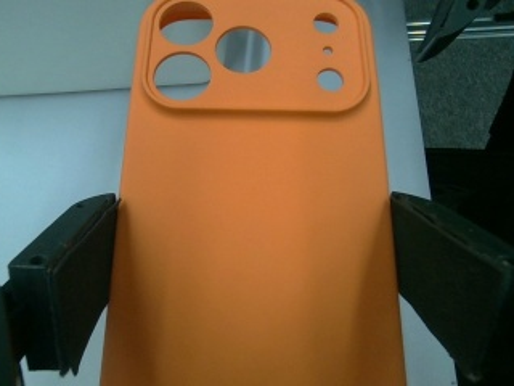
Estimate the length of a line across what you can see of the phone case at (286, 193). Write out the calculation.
Real size ≈ 6.7 cm
Edge pixels: (121, 193), (387, 193)
Size in the image = 387 − 121 = 266 px
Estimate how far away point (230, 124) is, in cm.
9.2
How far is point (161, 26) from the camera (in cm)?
10.3
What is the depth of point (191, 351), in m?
0.08
